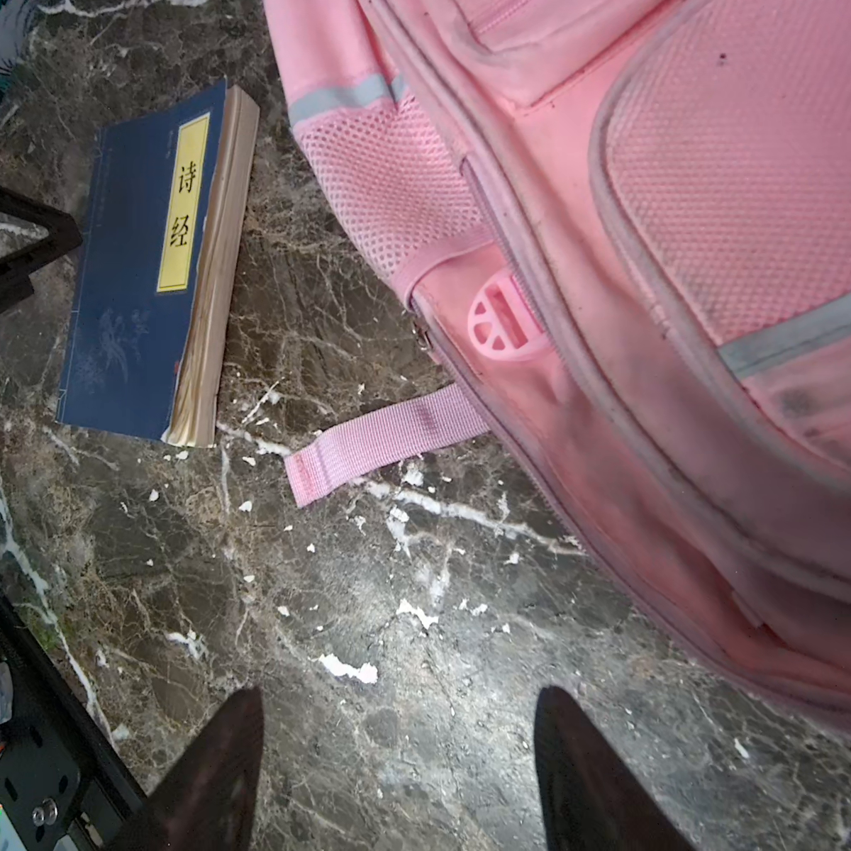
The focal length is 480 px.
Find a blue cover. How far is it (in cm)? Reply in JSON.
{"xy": [132, 323], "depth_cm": 28.7}
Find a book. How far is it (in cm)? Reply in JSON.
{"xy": [174, 157], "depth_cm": 27.9}
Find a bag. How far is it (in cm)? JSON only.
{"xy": [718, 225], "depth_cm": 13.0}
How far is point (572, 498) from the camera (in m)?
0.156
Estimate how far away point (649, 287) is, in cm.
13.4
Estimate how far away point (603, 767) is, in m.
0.067
